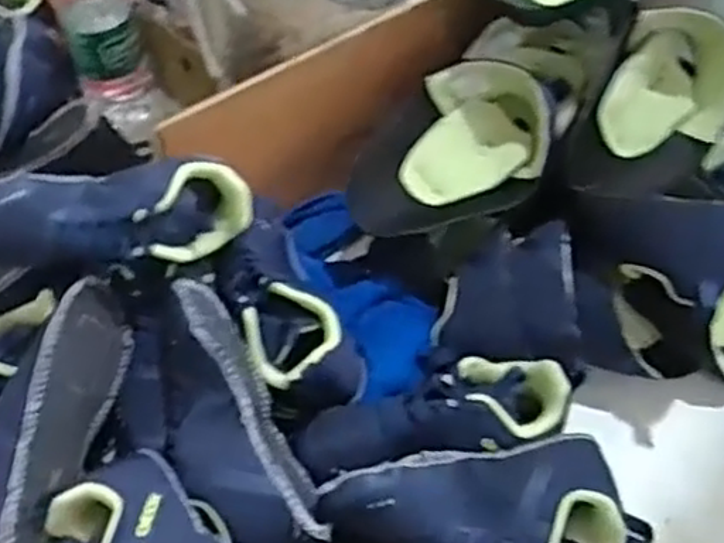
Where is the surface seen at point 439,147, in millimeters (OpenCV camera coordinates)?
(63, -101, 734)

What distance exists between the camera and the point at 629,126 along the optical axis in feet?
2.319

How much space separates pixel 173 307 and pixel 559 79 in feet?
1.237

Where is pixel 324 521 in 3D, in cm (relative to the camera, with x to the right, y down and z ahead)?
(-2.4, 16.1, 58.6)

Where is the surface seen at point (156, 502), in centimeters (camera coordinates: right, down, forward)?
(-12.2, 13.7, 53.9)

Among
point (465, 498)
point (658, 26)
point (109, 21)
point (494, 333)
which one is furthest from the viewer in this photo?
point (109, 21)

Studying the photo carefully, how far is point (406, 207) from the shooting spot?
0.710m

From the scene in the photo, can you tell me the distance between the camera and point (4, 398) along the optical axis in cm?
58.3

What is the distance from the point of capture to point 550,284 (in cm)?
65.5

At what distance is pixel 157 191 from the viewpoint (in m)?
0.609

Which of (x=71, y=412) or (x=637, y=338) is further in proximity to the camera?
(x=637, y=338)

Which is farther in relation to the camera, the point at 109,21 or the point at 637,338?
the point at 109,21

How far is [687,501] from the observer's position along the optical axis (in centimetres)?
66.0

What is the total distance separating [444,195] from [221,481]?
11.29 inches

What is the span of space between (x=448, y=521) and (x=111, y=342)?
0.862ft

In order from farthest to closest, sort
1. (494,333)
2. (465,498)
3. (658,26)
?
(658,26) > (494,333) > (465,498)

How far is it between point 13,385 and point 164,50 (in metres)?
0.357

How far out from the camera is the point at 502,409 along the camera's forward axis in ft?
2.000

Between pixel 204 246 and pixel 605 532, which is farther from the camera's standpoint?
pixel 204 246

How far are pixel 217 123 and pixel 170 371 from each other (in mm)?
198

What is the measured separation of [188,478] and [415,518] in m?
0.147

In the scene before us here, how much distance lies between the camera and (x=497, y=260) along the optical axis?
66.7 cm

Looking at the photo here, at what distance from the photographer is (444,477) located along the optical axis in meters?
0.581
